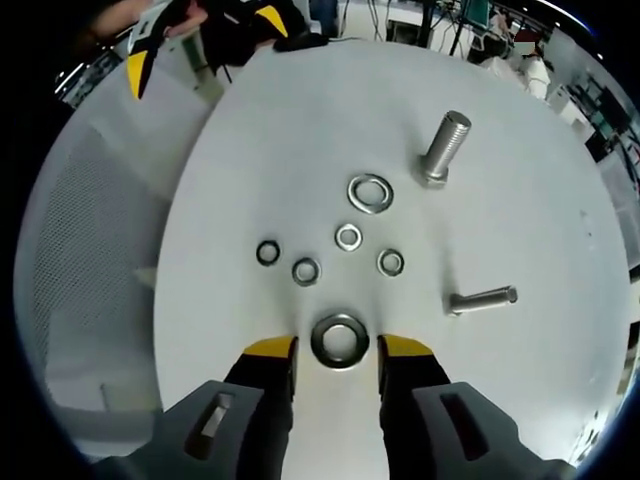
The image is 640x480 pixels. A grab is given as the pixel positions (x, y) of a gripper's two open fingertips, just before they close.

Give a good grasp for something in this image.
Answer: [[418, 134], [466, 165]]

